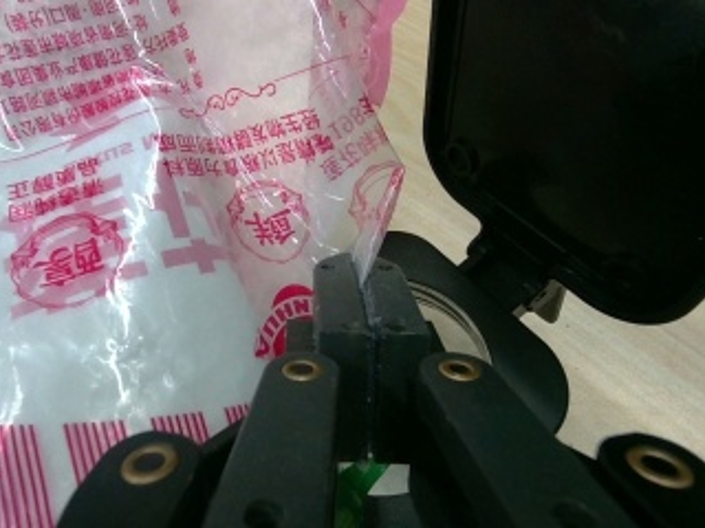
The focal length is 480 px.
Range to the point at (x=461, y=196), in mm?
approximately 134mm
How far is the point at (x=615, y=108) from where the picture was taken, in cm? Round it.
approximately 9cm
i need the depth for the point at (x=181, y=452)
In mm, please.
approximately 58mm
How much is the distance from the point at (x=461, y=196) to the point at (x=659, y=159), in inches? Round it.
approximately 2in
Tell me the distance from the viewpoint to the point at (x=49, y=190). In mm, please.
approximately 124mm
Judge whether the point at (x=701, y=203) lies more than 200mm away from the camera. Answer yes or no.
no
